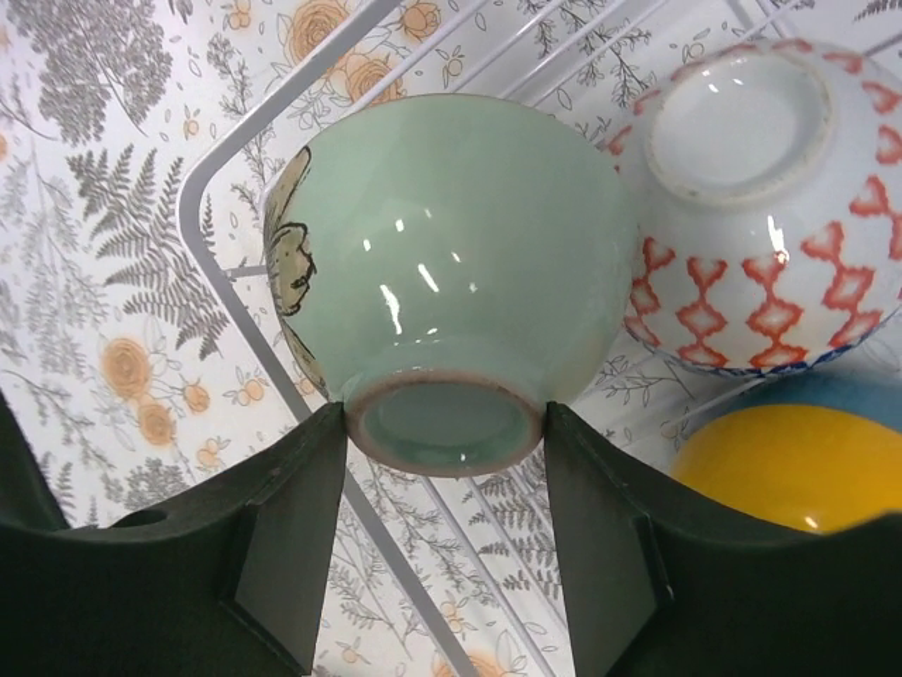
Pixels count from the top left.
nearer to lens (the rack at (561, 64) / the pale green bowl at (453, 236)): The pale green bowl
